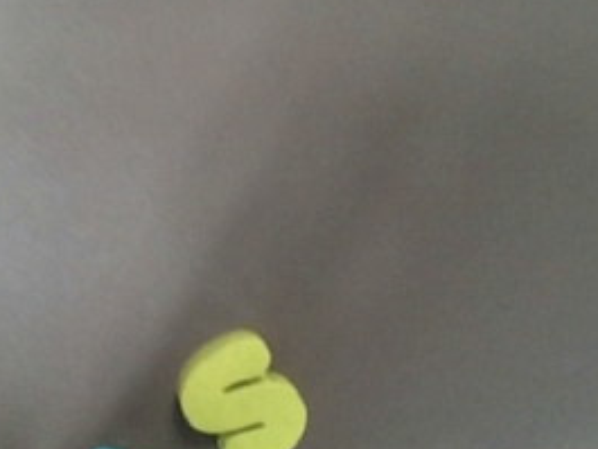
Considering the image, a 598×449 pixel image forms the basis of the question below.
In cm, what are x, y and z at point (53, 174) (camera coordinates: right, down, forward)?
(-4.7, -0.9, 16.2)

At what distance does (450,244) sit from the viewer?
17.8 centimetres

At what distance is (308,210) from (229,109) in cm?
2.5

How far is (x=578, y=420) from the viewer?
18.7 cm

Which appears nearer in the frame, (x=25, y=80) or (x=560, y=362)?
(x=25, y=80)

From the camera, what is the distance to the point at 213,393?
16.3 cm

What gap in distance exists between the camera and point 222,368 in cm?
16.3

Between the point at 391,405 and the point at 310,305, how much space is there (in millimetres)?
27

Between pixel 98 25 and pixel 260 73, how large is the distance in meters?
0.032

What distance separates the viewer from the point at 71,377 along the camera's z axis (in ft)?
0.546

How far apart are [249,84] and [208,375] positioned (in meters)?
0.056

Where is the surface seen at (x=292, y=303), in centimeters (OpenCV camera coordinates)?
(-0.2, 1.6, 17.3)

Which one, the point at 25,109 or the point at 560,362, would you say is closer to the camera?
the point at 25,109

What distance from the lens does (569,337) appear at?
0.606ft

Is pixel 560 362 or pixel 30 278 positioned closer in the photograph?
pixel 30 278

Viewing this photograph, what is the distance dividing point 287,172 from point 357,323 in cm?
3.3

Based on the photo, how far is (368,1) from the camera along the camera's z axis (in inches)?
6.69

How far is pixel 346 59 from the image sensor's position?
170 mm

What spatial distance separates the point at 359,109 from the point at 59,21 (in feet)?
0.195

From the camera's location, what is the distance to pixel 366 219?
0.572 ft

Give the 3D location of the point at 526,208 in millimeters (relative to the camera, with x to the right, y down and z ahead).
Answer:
(45, -3, 180)
